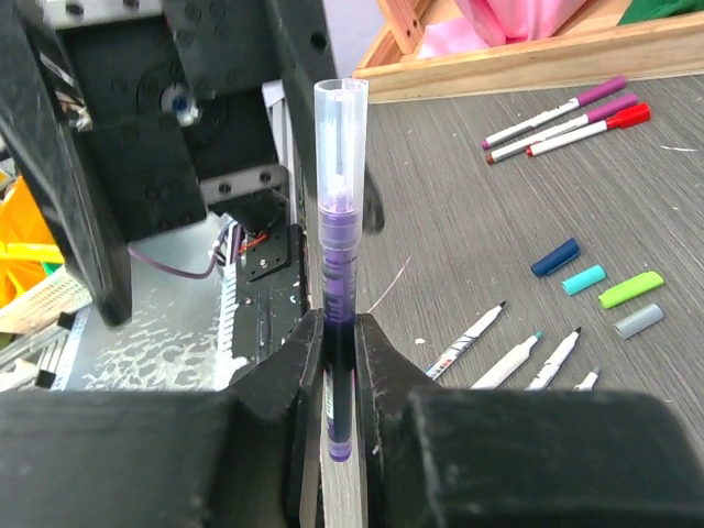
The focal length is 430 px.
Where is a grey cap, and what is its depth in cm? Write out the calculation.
Location: (651, 314)
Opposite edges: (618, 333), (660, 309)
Apparent size = √((660 - 618)² + (333 - 309)²) = 48 px
Actual size ≈ 3.2 cm
Depth = focal length × actual size / apparent size = 430 × 3.2 / 48 = 28.7 cm
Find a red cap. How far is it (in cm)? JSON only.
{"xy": [636, 114], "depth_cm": 38.2}
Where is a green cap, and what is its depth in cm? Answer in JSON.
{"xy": [646, 281], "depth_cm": 30.9}
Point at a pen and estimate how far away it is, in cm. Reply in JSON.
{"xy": [475, 330], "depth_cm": 36.4}
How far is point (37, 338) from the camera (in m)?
0.798
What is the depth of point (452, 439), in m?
0.032
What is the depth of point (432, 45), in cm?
59.3
